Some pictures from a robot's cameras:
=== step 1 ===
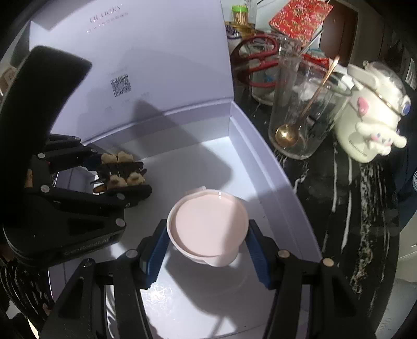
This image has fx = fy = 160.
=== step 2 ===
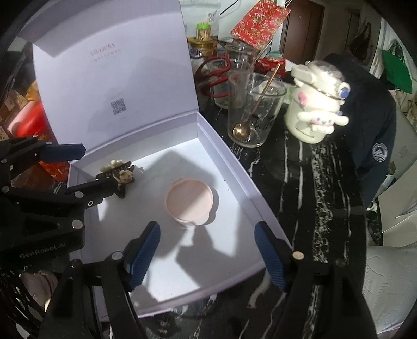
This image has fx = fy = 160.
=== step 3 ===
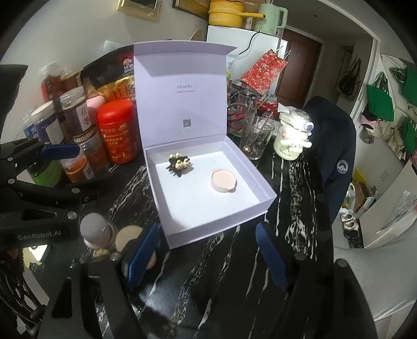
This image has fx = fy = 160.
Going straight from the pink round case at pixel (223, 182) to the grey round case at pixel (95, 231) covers two hundred seventy-seven millimetres.
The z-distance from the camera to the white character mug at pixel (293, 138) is four hundred eleven millimetres.
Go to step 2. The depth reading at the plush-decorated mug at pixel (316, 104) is one hundred ninety-six millimetres.
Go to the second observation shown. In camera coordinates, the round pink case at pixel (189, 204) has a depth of one hundred ninety millimetres.
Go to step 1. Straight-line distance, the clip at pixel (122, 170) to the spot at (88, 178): ninety-eight millimetres.
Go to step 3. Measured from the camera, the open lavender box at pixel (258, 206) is two hundred ninety-two millimetres away.
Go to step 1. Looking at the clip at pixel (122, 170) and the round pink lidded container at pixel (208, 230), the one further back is the clip.
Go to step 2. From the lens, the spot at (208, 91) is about two hundred sixty millimetres away.
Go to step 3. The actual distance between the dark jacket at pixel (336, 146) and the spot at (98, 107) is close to seven hundred seventy-nine millimetres.
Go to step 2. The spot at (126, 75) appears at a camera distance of one hundred fifty-six millimetres.
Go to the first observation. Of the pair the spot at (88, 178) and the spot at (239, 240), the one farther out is the spot at (88, 178).
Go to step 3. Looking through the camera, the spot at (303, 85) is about two thousand eight hundred thirty-one millimetres away.
